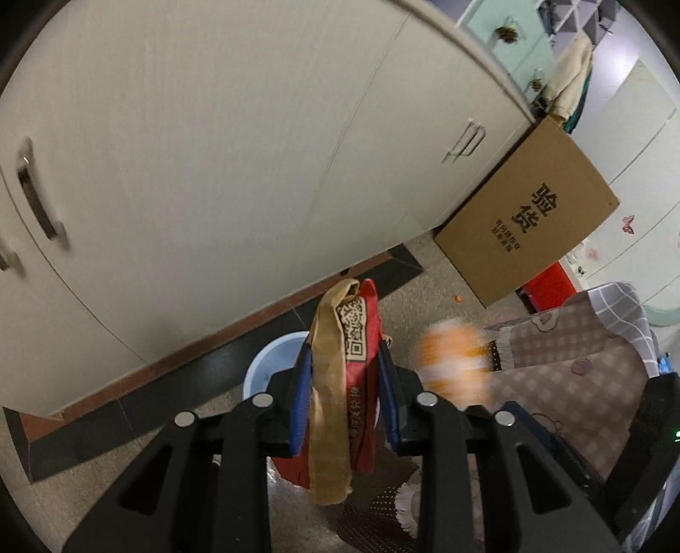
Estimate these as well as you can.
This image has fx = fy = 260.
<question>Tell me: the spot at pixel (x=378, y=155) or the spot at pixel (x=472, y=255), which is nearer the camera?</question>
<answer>Pretty sure it's the spot at pixel (x=378, y=155).</answer>
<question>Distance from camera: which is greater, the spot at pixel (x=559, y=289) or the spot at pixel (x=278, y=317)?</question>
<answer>The spot at pixel (x=559, y=289), it's more distant.</answer>
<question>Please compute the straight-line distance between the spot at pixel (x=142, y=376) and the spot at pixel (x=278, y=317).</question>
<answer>It's about 43.9 cm.</answer>
